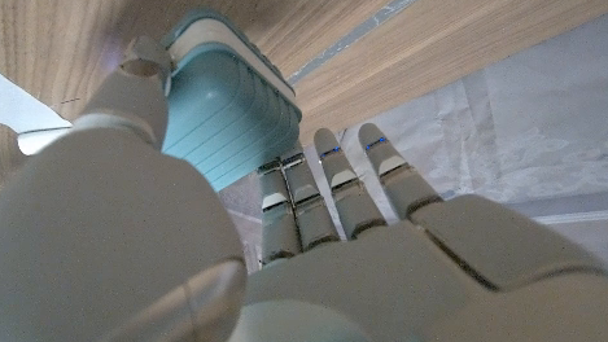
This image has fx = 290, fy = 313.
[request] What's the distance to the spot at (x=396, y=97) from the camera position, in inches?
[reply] 18.7 in
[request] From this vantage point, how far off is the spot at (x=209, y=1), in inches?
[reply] 7.4 in
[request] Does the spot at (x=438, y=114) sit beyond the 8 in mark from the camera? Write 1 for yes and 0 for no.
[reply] 1
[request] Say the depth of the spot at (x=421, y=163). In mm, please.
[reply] 492 mm
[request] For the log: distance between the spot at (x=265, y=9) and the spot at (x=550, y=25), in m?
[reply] 0.340 m
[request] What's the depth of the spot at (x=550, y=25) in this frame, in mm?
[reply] 349 mm
